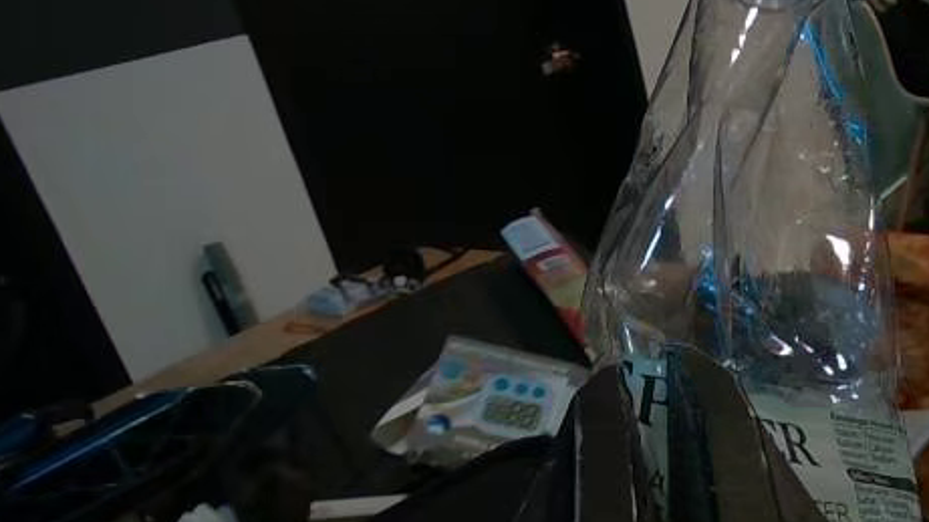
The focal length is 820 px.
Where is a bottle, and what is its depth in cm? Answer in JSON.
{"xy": [738, 252], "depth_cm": 12.8}
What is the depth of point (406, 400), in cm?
42.9
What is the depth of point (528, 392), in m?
0.429
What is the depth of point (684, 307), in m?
0.125
